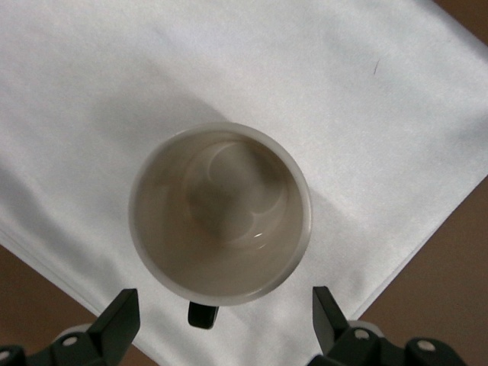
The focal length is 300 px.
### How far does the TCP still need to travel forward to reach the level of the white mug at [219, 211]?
About 72 mm along the axis.

